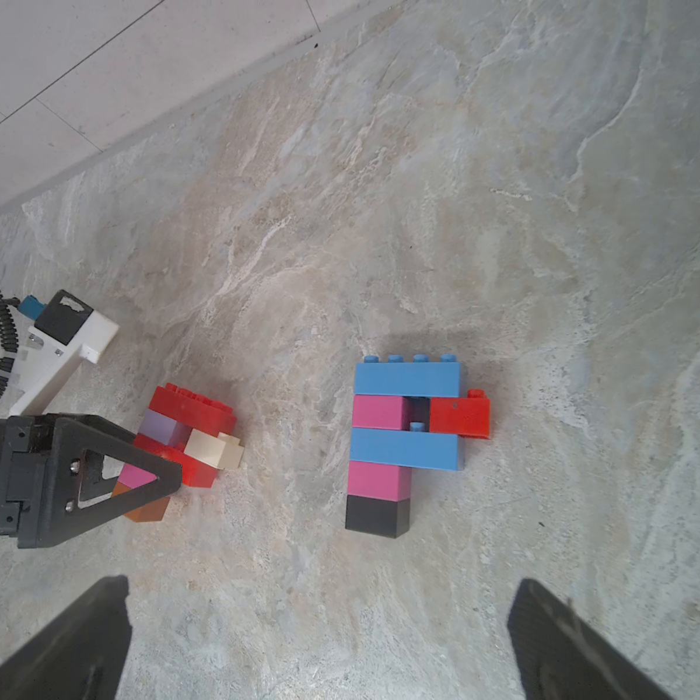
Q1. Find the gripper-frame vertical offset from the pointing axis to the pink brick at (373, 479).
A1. 2.9 in down.

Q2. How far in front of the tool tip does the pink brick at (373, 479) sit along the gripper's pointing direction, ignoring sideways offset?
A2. Approx. 4.8 in.

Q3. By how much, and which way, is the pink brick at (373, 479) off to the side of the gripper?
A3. 1.3 in to the right.

